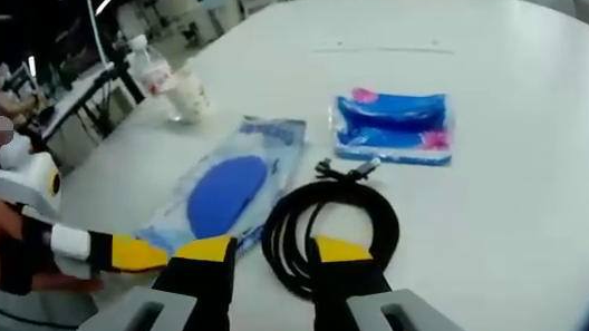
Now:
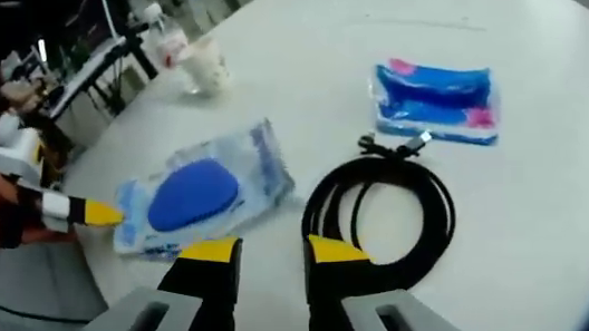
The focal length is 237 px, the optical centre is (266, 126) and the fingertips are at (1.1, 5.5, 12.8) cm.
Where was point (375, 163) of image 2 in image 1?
[329, 185]
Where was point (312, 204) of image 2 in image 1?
[271, 225]
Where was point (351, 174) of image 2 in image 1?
[307, 196]
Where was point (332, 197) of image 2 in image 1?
[290, 217]
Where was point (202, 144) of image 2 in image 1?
[184, 169]
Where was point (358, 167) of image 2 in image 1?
[313, 190]
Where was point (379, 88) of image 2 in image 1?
[339, 118]
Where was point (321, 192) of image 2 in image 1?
[280, 213]
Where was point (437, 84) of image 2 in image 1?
[394, 111]
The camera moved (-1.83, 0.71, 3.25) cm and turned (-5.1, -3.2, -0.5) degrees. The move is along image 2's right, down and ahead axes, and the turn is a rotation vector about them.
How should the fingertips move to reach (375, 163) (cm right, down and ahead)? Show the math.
Same point in image 1: (329, 185)
Lens distortion: too large to triangulate
Depth: about 17.3 cm
Right of the camera: about 8.7 cm
Down from the camera: about 3.0 cm
From the fingertips = (right, down, depth) - fingertips = (8.7, 3.0, 17.3) - (1.1, 5.5, 12.8) = (7.6, -2.5, 4.5) cm
Would closing now pinch that exact spot? no
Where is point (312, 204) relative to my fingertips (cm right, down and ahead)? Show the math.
Same point in image 1: (271, 225)
Lens distortion: too large to triangulate
Depth: about 17.4 cm
Right of the camera: about 3.6 cm
Down from the camera: about 6.1 cm
From the fingertips = (right, down, depth) - fingertips = (3.6, 6.1, 17.4) - (1.1, 5.5, 12.8) = (2.5, 0.6, 4.6) cm
Would closing now pinch that exact spot? no
